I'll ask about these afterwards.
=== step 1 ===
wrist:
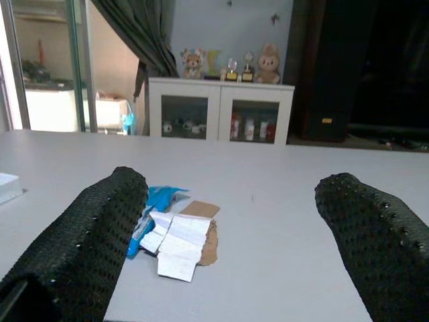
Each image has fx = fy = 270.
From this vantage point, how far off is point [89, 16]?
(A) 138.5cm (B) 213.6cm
A
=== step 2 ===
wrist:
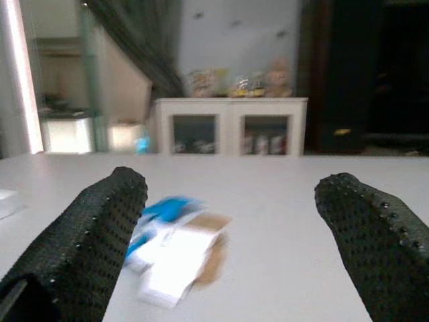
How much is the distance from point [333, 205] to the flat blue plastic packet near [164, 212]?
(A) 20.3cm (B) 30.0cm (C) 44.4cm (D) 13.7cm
B
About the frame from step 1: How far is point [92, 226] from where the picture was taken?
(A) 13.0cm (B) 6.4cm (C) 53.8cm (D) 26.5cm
B
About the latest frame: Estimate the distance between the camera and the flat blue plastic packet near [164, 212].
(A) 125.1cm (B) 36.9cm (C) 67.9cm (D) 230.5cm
B
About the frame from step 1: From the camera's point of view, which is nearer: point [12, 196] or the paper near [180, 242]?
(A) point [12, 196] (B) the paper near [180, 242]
B
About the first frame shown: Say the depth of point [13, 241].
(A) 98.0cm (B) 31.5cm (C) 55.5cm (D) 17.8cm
B
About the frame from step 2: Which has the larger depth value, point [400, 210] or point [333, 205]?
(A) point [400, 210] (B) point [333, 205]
B
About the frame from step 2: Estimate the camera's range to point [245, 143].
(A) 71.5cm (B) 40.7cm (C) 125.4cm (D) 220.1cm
C
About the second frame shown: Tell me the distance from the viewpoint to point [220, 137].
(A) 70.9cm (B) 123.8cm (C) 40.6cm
B
